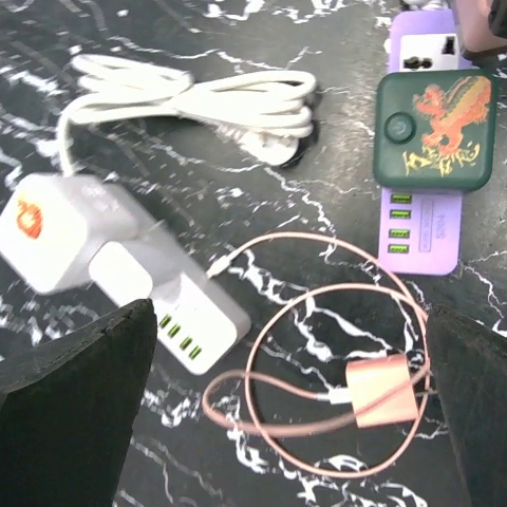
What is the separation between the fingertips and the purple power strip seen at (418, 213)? About 6.3 in.
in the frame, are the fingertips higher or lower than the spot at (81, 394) Higher.
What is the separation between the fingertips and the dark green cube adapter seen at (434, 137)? About 4.8 in.
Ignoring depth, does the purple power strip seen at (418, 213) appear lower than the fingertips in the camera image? No.
